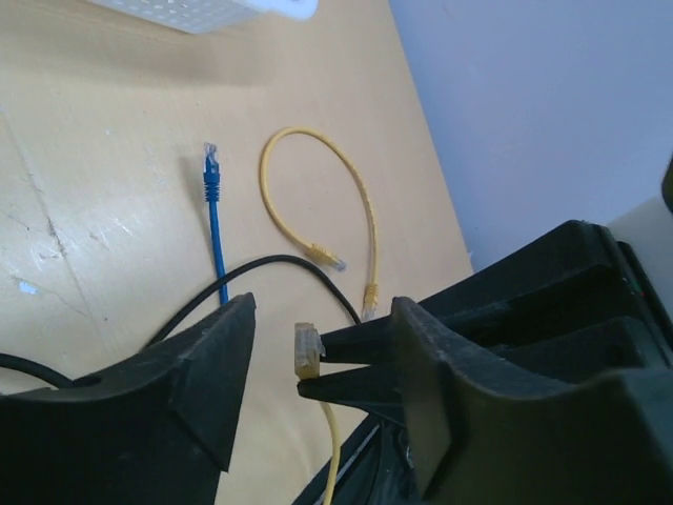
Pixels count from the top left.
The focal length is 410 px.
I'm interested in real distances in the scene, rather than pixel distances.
[INFO] the point at <436, 444> → the point at <367, 110> length: 52 cm
[INFO] nearest pick (the point at <142, 104>, the point at <289, 180>): The point at <142, 104>
[INFO] front-most of the point at <367, 110>, the point at <352, 263>: The point at <352, 263>
